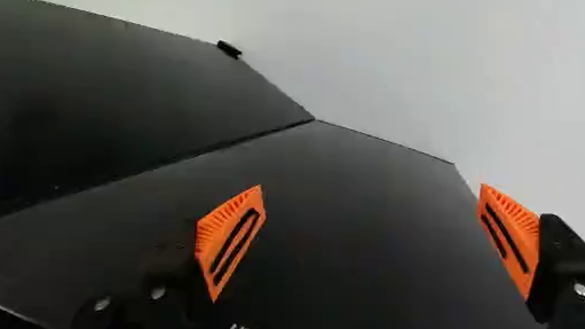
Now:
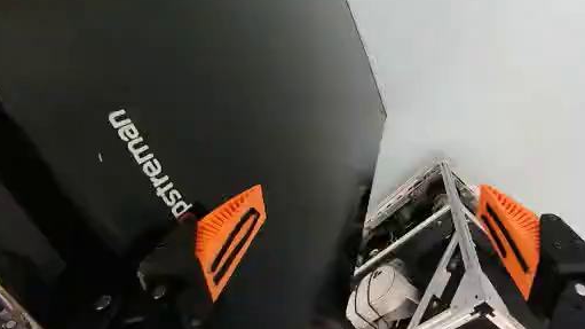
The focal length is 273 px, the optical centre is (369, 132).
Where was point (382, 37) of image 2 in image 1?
hidden
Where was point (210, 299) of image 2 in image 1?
on the gripper
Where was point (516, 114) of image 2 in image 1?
hidden
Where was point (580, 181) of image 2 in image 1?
hidden
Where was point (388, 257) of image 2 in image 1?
out of view
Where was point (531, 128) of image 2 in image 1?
hidden
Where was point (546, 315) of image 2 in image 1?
on the gripper
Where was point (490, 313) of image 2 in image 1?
out of view
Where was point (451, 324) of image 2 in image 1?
out of view
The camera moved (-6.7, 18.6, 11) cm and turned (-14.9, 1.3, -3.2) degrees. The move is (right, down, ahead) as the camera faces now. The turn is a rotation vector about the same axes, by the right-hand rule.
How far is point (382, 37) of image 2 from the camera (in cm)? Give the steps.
Same point in image 1: hidden, so can't triangulate
Estimated depth ≈ 80.4 cm
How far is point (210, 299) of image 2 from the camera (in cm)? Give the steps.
Same point in image 1: it moves with the camera, so can't triangulate
Estimated depth ≈ 12.2 cm
